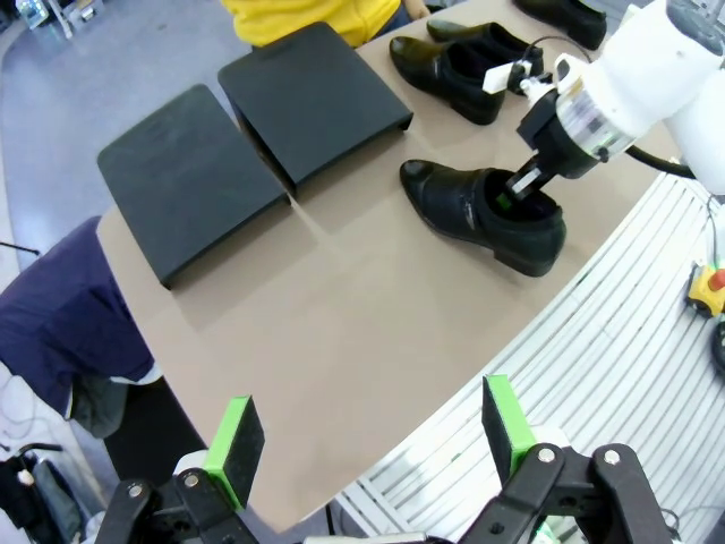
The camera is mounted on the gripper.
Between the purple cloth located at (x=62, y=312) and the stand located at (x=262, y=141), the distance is 0.698 metres.
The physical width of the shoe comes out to 0.104 metres.
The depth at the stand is 0.567 metres.
